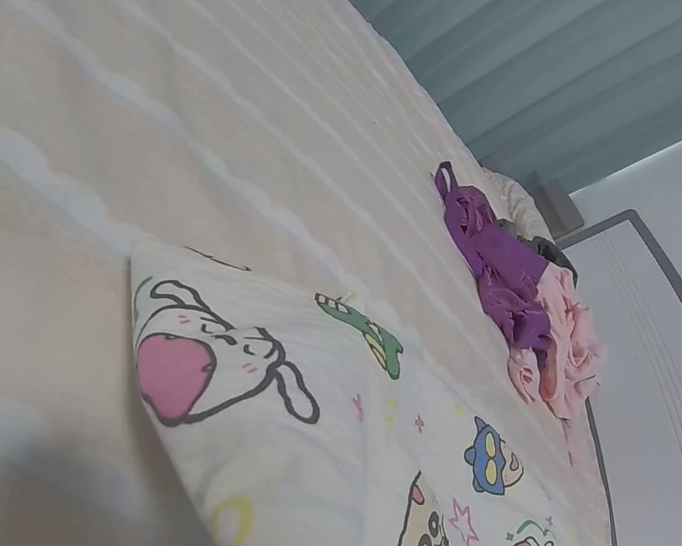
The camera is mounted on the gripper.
camera range to pixel (518, 221):
1.134 m
depth at pixel (315, 70):
0.390 m
closest between pixel (83, 275) and pixel (477, 309):
pixel (83, 275)
pixel (534, 70) depth from viewpoint:
1.309 m
